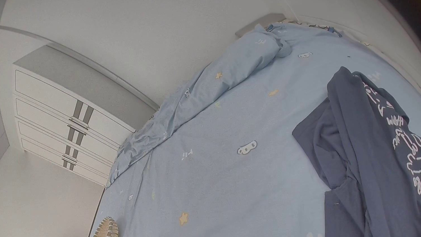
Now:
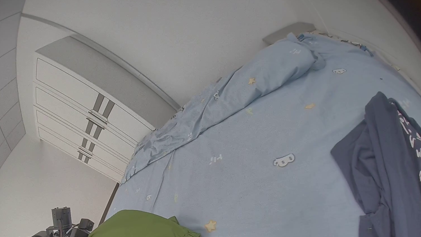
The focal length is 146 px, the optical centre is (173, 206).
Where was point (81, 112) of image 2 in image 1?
[61, 120]
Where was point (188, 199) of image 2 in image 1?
[163, 195]
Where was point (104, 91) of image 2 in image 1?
[83, 97]
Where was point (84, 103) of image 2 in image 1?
[64, 110]
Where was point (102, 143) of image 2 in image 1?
[85, 149]
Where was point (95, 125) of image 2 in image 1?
[76, 131]
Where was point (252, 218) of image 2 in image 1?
[218, 205]
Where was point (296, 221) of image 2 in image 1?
[259, 204]
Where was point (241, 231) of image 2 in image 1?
[209, 219]
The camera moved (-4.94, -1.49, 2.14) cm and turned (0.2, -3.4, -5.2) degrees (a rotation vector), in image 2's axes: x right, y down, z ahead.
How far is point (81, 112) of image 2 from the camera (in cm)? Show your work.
Same point in image 1: (61, 120)
Lens distortion: too large to triangulate
Depth by eye ≈ 127.0 cm
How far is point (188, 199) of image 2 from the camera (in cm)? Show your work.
Same point in image 1: (163, 195)
Lens distortion: small
Without the rotation = (163, 195) rotated by (-0.2, 3.4, 5.2) degrees = (173, 195)
Shift in x = 173 − 188 = -15 px
Pixels from centre = 173 − 173 = 0 px
Depth = (focal length × move right − pixels from centre × move ahead) / shift = (146 × (-4.94) − 0 × 2.14) / (-15) = (-721.24 − 0) / (-15) = -721.24 / (-15) = 48.1 cm
